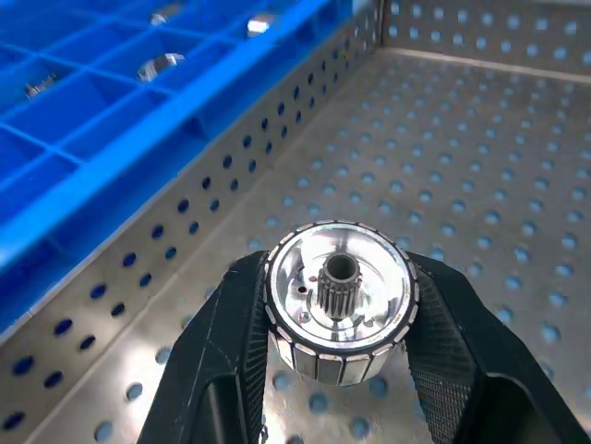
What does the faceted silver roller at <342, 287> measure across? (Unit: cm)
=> 3.3 cm.
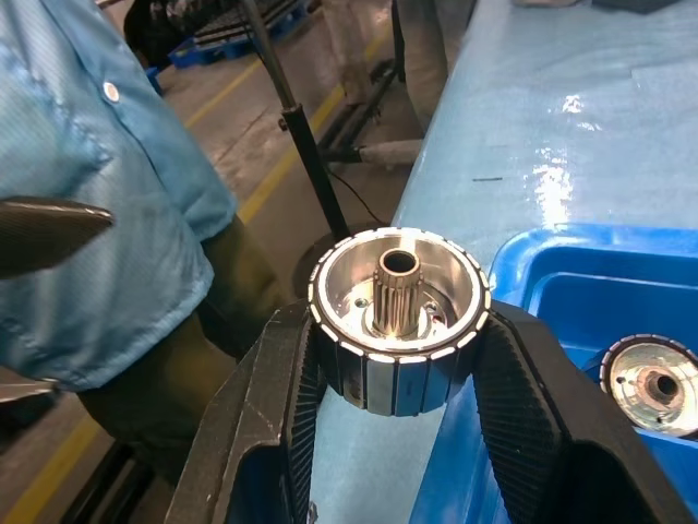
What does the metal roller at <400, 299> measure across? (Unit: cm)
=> 3.5 cm.
